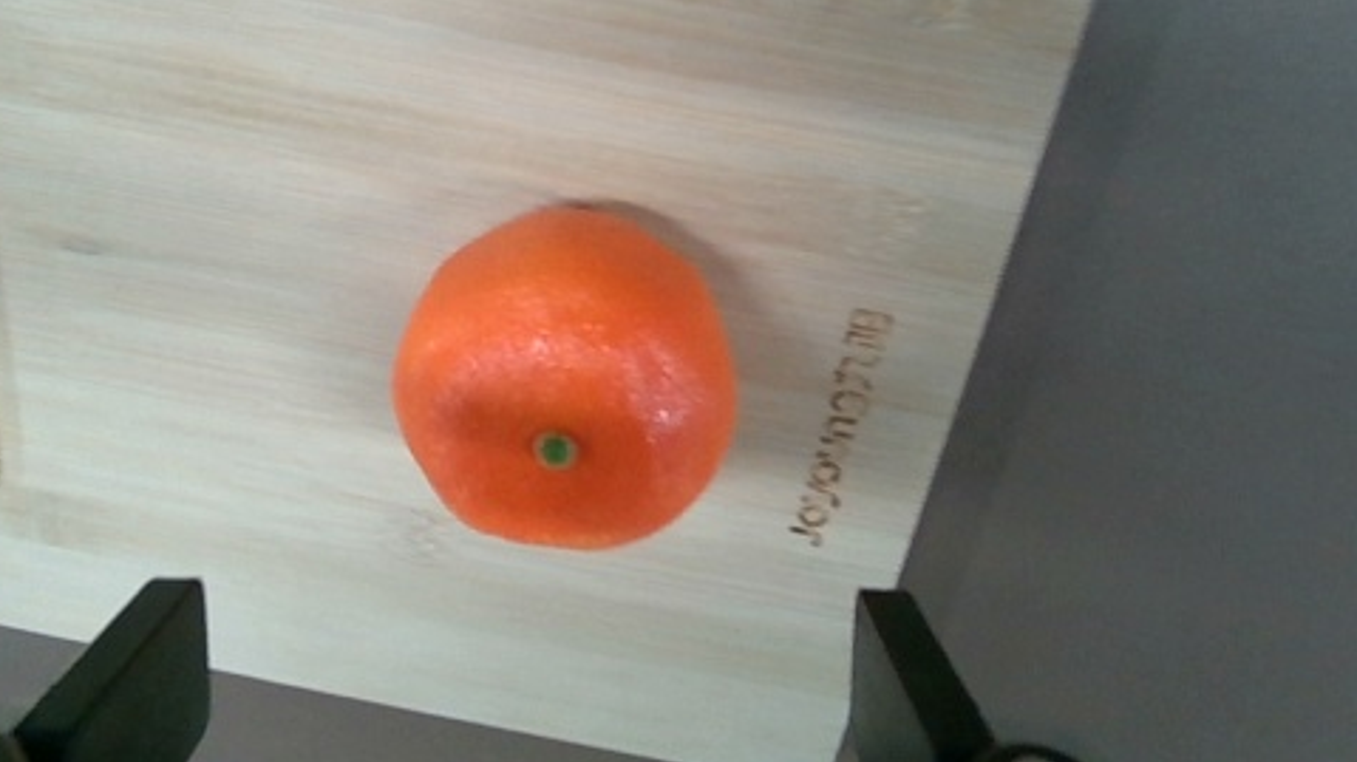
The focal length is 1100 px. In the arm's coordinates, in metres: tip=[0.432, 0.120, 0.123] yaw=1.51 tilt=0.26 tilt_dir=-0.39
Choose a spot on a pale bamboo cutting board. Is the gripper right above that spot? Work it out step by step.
Pale bamboo cutting board: at (253, 109)
Spot straight below the gripper: (573, 450)
Offset right in the image ≈ -0.080 m
Offset up in the image ≈ 0.057 m
Image right, in the arm's axes = (cos(yaw), sin(yaw)) = (cos(1.51), sin(1.51)) = (0.061, 0.998)
Image up, in the arm's axes = (-sin(yaw), cos(yaw)) = (-0.998, 0.061)
Move = offset right · image right + offset up · image up = -0.080 · (0.061, 0.998) + 0.057 · (-0.998, 0.061) = (-0.062, -0.076) m
New position = tip + move = (0.432, 0.120) + (-0.062, -0.076) = (0.370, 0.044) m
Length of the move = √((-0.062)² + (-0.076)²) = 0.098 m
Lined up (within 0.02 m)? 0.098 ≥ 0.02, so no
